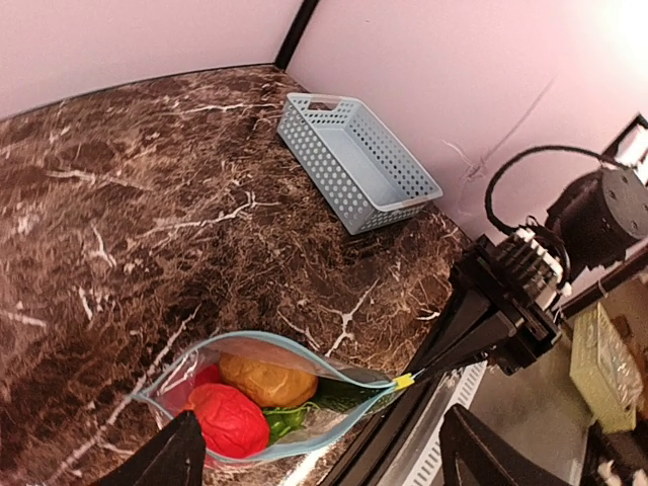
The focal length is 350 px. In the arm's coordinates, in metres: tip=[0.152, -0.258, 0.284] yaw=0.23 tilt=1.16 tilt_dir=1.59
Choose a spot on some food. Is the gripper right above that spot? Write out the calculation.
Food: at (235, 427)
Spot straight below the gripper: (226, 456)
Gap right in the picture ≈ 0.003 m
Gap up in the picture ≈ 0.021 m
Picture right, in the arm's axes = (cos(yaw), sin(yaw)) = (cos(0.23), sin(0.23)) = (0.974, 0.228)
Picture up, in the arm's axes = (-sin(yaw), cos(yaw)) = (-0.228, 0.974)
Move = gap right * picture right + gap up * picture up = 0.003 * (0.974, 0.228) + 0.021 * (-0.228, 0.974) = (-0.002, 0.021) m
Goal = tip + move = (0.152, -0.258) + (-0.002, 0.021) = (0.150, -0.237) m
Distance to move = sqrt((-0.002)^2 + 0.021^2) = 0.021 m
Lined up (within 0.02 m)? 0.021 >= 0.02, so no
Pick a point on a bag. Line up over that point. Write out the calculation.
Bag: at (349, 392)
Spot straight below the gripper: (226, 456)
Gap right in the picture ≈ 0.081 m
Gap up in the picture ≈ 0.051 m
Picture right, in the arm's axes = (cos(yaw), sin(yaw)) = (cos(0.23), sin(0.23)) = (0.974, 0.228)
Picture up, in the arm's axes = (-sin(yaw), cos(yaw)) = (-0.228, 0.974)
Move = gap right * picture right + gap up * picture up = 0.081 * (0.974, 0.228) + 0.051 * (-0.228, 0.974) = (0.067, 0.068) m
Goal = tip + move = (0.152, -0.258) + (0.067, 0.068) = (0.219, -0.190) m
Distance to move = sqrt(0.067^2 + 0.068^2) = 0.095 m
Lined up to begin with (within 0.02 m)? 0.095 >= 0.02, so no
